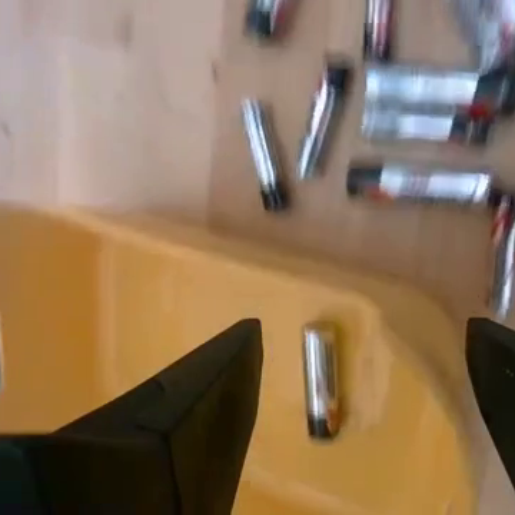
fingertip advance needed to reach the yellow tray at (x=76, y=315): 118 mm.
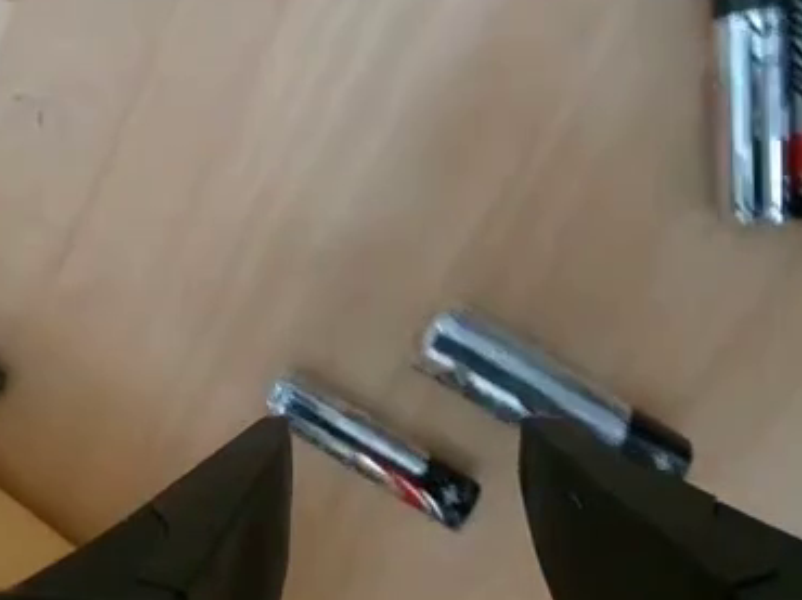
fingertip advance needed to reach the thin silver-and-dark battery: 19 mm.
